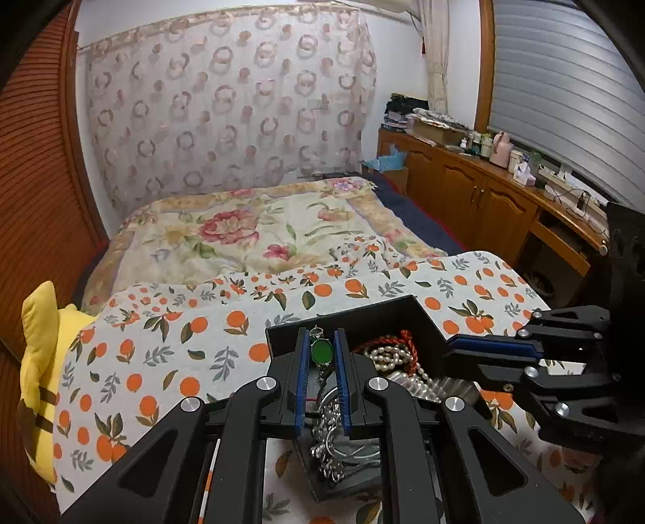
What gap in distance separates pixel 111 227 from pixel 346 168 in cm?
214.9

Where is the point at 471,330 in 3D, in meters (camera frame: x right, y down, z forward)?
(0.175, 0.066, 0.247)

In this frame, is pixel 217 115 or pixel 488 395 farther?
pixel 217 115

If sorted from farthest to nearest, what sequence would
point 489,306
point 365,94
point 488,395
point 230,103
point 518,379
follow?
point 365,94
point 230,103
point 489,306
point 488,395
point 518,379

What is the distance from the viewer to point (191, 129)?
140.7 cm

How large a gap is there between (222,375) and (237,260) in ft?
2.02

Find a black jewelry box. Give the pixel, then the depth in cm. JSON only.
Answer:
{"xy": [407, 318], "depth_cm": 21.3}

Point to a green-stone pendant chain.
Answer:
[321,352]

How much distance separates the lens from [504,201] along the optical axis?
1052mm

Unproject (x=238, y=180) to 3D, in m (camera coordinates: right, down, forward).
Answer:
(-0.669, -0.752, 1.806)

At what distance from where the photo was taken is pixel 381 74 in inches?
61.83

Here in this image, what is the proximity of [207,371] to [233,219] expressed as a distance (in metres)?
0.90

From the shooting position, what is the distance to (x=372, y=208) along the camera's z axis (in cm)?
108.9

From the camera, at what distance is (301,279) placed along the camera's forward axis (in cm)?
68.4

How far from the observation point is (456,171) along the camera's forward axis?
1.31m

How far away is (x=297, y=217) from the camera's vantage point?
1027mm

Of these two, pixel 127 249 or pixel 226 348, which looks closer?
pixel 226 348

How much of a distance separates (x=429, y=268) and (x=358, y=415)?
0.30 meters

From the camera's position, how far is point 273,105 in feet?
5.02
